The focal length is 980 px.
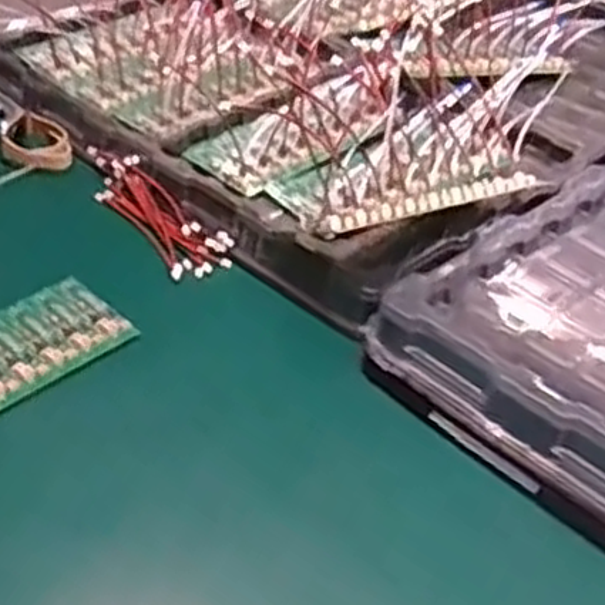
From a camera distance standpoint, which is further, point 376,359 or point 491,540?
point 376,359

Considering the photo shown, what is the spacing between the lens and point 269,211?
2.550ft

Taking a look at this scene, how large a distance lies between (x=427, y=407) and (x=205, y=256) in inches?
8.36

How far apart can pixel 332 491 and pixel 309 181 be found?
0.320 metres

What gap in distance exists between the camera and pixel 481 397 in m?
0.577

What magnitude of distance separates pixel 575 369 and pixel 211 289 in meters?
0.253

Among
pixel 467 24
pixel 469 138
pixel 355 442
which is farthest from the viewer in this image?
pixel 467 24

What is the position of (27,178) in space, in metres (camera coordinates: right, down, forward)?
(-0.227, -0.102, 0.797)

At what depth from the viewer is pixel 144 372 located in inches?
24.77

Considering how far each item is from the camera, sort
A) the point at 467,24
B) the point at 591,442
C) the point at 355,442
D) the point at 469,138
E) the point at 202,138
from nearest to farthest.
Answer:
the point at 591,442, the point at 355,442, the point at 469,138, the point at 202,138, the point at 467,24

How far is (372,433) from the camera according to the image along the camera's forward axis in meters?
0.598

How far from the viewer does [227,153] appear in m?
0.802

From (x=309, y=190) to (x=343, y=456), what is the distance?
28.9cm

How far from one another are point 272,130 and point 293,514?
365 mm

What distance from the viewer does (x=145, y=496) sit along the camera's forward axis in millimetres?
555

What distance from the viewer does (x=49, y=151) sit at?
814mm

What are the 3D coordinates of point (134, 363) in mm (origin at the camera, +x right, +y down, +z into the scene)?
(-110, 40, 636)

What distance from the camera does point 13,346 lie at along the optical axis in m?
0.640

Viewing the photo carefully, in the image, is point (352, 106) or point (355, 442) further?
point (352, 106)

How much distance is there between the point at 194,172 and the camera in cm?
76.4

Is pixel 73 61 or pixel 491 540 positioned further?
pixel 73 61

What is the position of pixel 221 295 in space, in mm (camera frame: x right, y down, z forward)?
(-58, -5, 692)

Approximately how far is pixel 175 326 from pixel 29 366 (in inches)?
4.04
